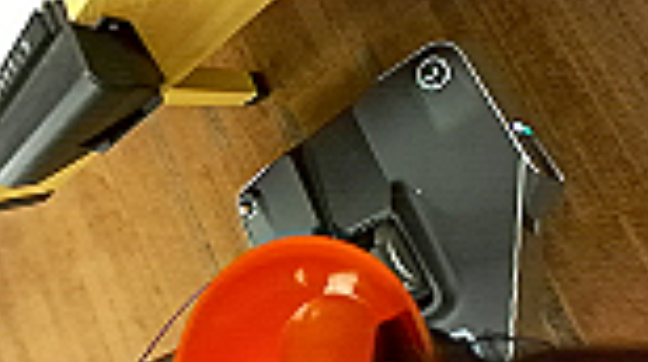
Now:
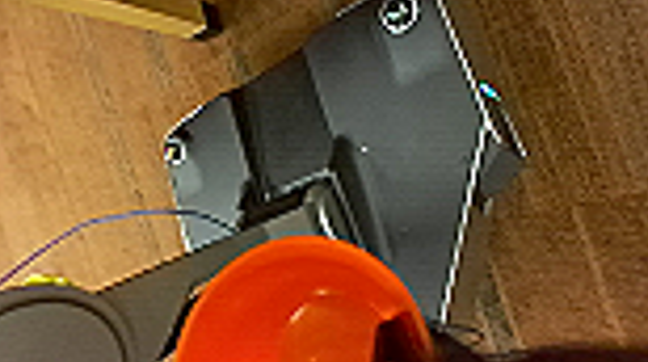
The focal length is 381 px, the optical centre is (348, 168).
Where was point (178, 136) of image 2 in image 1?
[250, 194]
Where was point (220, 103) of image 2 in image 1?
[284, 161]
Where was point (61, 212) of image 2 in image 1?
[137, 268]
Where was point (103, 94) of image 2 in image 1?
[166, 160]
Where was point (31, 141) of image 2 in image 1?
[106, 208]
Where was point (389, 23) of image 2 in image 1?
[425, 83]
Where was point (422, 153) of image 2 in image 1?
[471, 189]
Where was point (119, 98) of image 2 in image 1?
[182, 162]
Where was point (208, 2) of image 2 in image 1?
[255, 71]
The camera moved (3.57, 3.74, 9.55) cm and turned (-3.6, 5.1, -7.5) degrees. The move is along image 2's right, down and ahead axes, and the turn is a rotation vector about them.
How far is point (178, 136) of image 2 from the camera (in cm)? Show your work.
Match in image 1: (250, 194)
Lens distortion: small
With the camera's turn undone = (250, 194) rotated by (3.6, -5.1, 7.5) degrees = (212, 155)
Shift in x = 212 − 178 = 34 px
Pixels from centre = 212 − 348 = -136 px
Depth = (focal length × move right − pixels from centre × move ahead) ÷ shift = (381 × 3.57 − (-136) × 9.55) ÷ 34 = (1360.17 − (-1298.8)) ÷ 34 = 2658.97 ÷ 34 = 78.2 cm
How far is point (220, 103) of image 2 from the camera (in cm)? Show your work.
Match in image 1: (284, 161)
Lens distortion: small
With the camera's turn undone = (284, 161) rotated by (3.6, -5.1, 7.5) degrees = (251, 126)
Shift in x = 251 − 220 = 31 px
Pixels from centre = 251 − 348 = -97 px
Depth = (focal length × move right − pixels from centre × move ahead) ÷ shift = (381 × 3.57 − (-97) × 9.55) ÷ 31 = (1360.17 − (-926.35)) ÷ 31 = 2286.52 ÷ 31 = 73.8 cm
